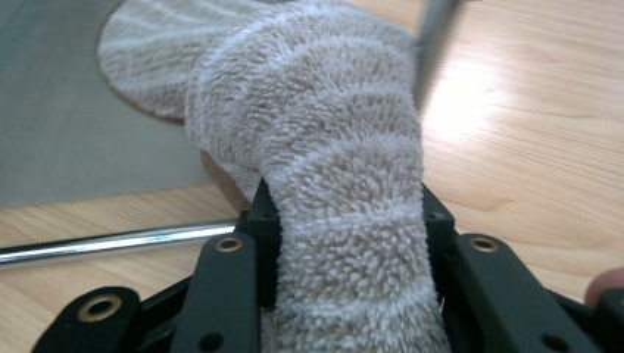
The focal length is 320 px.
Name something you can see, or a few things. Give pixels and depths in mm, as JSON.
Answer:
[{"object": "fluffy striped sock", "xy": [331, 183], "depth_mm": 70}]

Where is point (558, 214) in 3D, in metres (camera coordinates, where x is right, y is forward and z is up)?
(0.130, 0.167, -0.020)

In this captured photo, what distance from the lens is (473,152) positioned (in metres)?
0.19

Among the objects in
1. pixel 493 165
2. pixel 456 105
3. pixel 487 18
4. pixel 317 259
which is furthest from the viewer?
pixel 487 18

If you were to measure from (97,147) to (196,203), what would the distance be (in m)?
0.07

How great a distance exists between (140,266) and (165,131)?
8.5 cm

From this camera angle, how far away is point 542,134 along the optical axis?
0.664 ft

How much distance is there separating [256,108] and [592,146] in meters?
0.22

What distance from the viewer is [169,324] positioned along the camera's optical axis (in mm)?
65

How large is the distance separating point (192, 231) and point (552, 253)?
175mm

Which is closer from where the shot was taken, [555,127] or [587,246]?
[587,246]

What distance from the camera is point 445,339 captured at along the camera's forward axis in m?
0.07

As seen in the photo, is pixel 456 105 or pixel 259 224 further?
pixel 456 105

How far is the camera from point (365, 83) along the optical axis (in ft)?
0.25

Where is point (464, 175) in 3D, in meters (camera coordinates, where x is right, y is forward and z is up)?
(0.087, 0.181, 0.000)

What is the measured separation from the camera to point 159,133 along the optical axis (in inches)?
7.57

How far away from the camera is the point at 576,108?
0.22 metres

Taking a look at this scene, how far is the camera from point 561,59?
255 millimetres
